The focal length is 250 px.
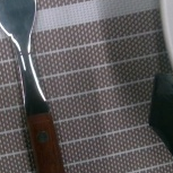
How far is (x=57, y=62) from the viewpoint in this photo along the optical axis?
0.13 meters

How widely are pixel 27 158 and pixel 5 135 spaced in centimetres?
1.9

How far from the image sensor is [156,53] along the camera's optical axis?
5.71 inches

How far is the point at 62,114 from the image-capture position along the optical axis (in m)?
0.14

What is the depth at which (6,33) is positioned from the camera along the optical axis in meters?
0.13

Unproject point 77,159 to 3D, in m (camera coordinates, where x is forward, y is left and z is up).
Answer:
(0.144, 0.006, -0.042)

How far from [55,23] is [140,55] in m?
0.05

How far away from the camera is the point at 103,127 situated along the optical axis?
0.14 meters

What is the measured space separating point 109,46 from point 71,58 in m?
0.02

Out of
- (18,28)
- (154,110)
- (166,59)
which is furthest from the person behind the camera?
(166,59)

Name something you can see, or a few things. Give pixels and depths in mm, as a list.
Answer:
- fork [21, 24]: 126 mm
- striped placemat [104, 52]: 139 mm

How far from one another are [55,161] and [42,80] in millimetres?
43

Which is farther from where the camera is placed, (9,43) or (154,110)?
(9,43)

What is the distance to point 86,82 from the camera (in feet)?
0.46

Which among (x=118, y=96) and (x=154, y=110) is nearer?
(x=154, y=110)

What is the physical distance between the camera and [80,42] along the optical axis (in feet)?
0.44

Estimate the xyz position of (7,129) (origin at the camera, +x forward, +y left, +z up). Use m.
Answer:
(0.134, 0.044, -0.024)

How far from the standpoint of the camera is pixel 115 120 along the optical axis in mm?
145
